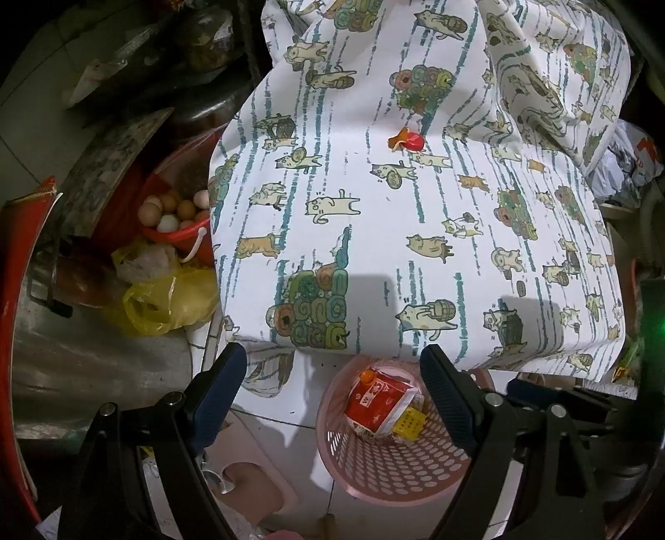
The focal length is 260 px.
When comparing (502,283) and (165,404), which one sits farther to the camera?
(502,283)

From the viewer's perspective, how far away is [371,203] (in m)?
0.24

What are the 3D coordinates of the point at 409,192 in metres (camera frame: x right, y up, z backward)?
(0.081, 0.087, -0.247)

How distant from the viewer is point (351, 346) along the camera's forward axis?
0.627 feet

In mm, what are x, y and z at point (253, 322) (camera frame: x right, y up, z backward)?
(-63, -36, -198)

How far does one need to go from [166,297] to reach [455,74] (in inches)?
18.88

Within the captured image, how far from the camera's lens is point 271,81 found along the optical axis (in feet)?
0.63

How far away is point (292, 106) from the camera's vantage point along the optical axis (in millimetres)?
239

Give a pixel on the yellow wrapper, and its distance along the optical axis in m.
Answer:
(408, 422), 0.403 m

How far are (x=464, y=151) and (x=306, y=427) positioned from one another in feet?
1.83

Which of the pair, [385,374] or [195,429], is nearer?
[195,429]

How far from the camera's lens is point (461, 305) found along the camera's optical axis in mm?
200

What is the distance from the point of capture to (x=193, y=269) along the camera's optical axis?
1.372 ft

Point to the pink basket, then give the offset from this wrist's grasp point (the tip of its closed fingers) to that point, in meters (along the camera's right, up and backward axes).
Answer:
(374, 477), offset (0.064, -0.261, -0.156)

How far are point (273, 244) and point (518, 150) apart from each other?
0.37 meters

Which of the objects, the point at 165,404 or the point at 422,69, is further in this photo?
the point at 422,69

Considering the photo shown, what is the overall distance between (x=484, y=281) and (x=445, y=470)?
11.29 inches

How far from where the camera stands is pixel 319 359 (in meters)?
0.50

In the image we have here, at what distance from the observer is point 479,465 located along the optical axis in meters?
0.04
